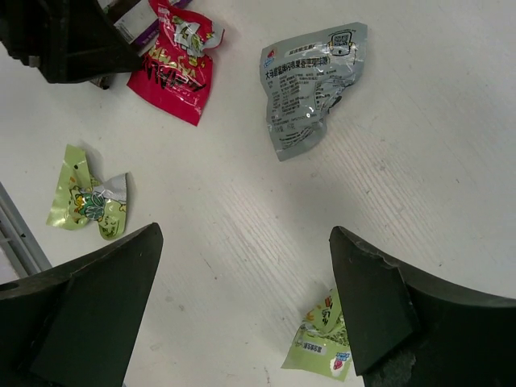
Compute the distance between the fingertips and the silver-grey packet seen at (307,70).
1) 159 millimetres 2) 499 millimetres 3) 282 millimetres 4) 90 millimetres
1
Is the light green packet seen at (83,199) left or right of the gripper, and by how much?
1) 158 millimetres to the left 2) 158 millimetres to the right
1
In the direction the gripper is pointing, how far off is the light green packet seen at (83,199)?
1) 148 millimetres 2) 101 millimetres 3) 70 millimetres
2
